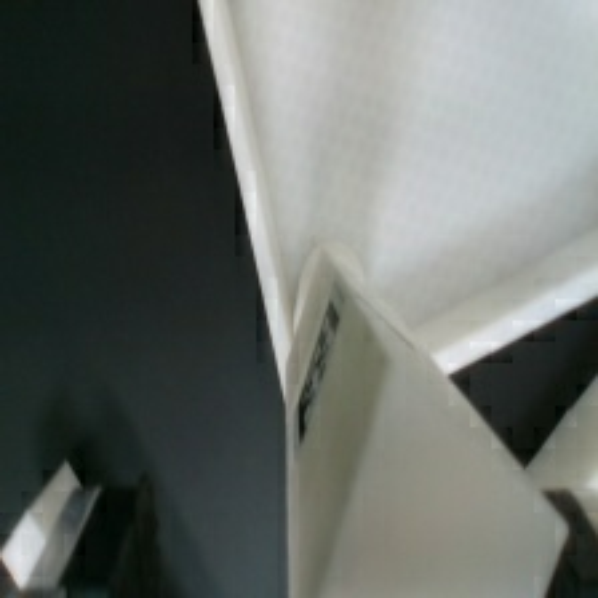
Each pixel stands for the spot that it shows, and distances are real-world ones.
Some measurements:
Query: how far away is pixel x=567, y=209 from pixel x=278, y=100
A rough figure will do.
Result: Around 133 mm.
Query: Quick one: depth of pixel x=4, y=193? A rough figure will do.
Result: Around 202 mm.
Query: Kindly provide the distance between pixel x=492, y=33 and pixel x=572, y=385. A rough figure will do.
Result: Around 102 mm.
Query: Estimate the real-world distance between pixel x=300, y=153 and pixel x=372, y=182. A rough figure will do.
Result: Around 34 mm.
